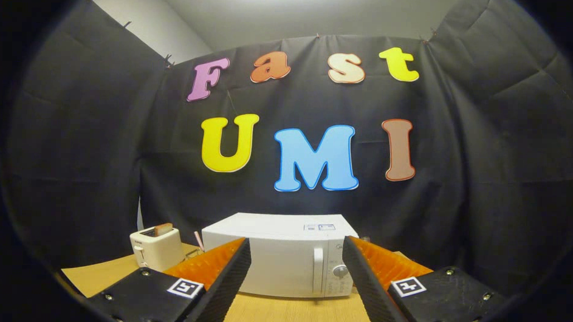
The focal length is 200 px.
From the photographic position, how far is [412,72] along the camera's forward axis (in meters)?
0.802

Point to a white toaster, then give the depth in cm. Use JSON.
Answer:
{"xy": [156, 248], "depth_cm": 48.6}

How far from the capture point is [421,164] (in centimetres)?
72.9

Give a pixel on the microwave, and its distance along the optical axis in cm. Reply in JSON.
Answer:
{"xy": [285, 253], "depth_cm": 42.4}

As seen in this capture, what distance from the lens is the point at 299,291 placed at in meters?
0.414

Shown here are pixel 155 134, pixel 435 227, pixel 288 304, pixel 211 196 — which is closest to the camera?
pixel 288 304

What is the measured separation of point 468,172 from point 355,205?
55.5 cm

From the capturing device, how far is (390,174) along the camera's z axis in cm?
75.3

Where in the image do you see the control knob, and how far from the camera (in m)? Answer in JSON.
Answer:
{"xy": [340, 270], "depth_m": 0.402}

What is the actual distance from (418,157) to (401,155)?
0.091 m

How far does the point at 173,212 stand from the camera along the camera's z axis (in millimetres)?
903

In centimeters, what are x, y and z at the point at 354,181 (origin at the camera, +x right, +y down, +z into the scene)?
(27.8, 9.6, 77.8)

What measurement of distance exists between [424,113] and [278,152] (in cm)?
73.1

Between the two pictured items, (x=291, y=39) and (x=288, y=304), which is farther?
(x=291, y=39)

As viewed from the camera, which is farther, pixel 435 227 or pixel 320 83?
pixel 320 83

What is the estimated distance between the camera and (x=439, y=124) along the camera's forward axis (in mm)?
714

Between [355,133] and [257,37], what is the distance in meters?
2.216

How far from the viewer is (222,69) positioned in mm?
1069

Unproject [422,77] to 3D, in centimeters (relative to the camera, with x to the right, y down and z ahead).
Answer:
(70.8, -51.1, 78.0)

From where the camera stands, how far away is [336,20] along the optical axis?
1.640 meters
